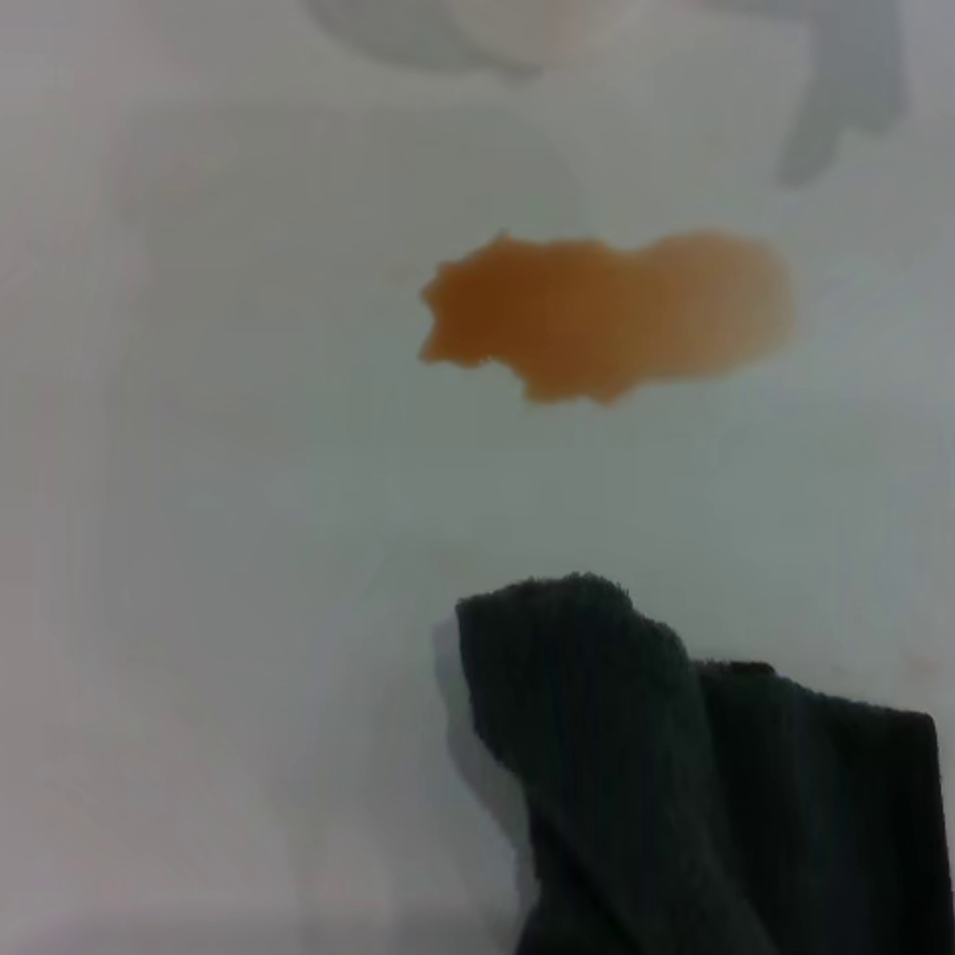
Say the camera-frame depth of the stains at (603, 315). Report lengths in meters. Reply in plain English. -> In camera coordinates, the stains at (603, 315) has a depth of 0.264 meters.
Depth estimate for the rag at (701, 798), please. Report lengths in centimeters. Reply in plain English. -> Relative to the camera, the rag at (701, 798) sits at a depth of 19.6 centimeters.
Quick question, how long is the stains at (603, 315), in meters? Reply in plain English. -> A ruler laid along the stains at (603, 315) would read about 0.079 meters.
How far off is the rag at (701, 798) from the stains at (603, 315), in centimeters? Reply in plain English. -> The distance of the stains at (603, 315) from the rag at (701, 798) is about 11.2 centimeters.
